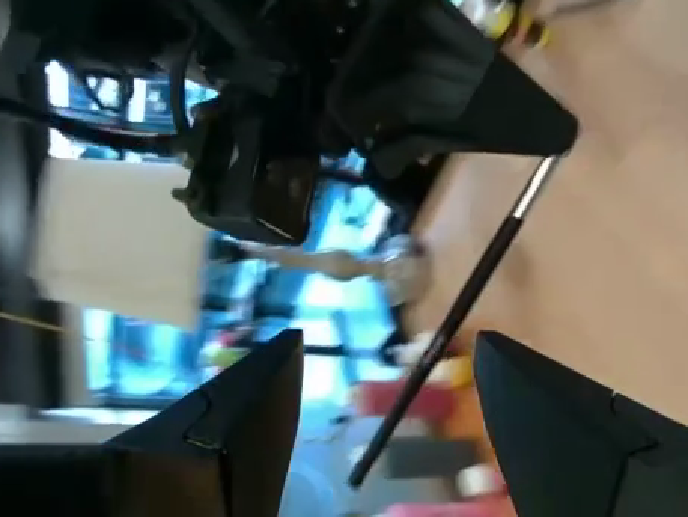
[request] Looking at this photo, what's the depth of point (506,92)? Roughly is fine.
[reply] 166 mm
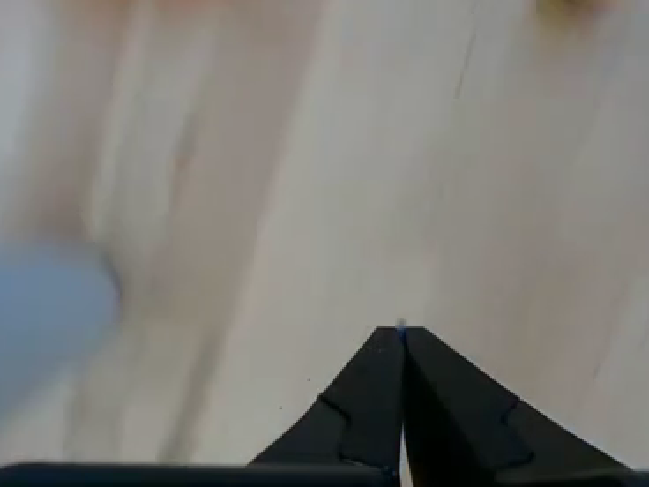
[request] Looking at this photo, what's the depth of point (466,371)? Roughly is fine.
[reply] 85 mm
